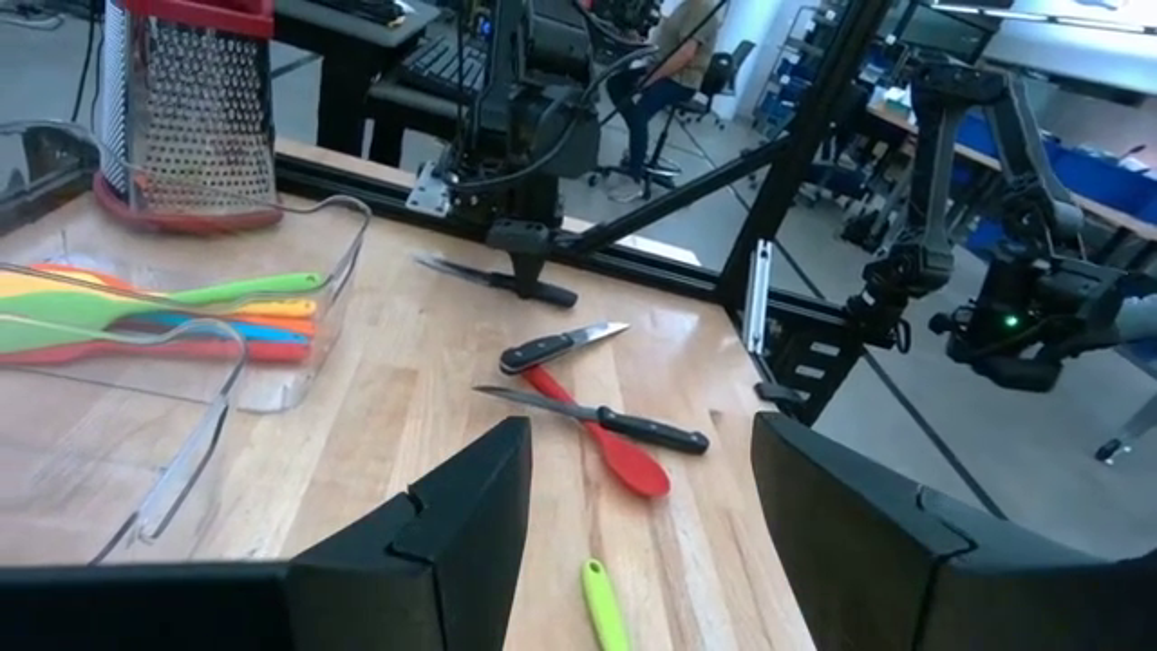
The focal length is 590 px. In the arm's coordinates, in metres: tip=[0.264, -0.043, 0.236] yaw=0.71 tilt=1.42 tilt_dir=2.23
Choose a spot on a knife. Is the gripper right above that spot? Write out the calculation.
Knife: at (637, 427)
Going straight down, the gripper lands: below the image
Gap right in the image ≈ 0.108 m
Gap up in the image ≈ 0.311 m
Image right, in the arm's axes = (cos(yaw), sin(yaw)) = (cos(0.71), sin(0.71)) = (0.758, 0.652)
Image up, in the arm's axes = (-sin(yaw), cos(yaw)) = (-0.652, 0.758)
Move = gap right × image right + gap up × image up = 0.108 × (0.758, 0.652) + 0.311 × (-0.652, 0.758) = (-0.121, 0.306) m
Goal = tip + move = (0.264, -0.043) + (-0.121, 0.306) = (0.143, 0.263) m
Distance to move = √((-0.121)² + 0.306²) = 0.329 m
Lined up (within 0.02 m)? 0.329 ≥ 0.02, so no
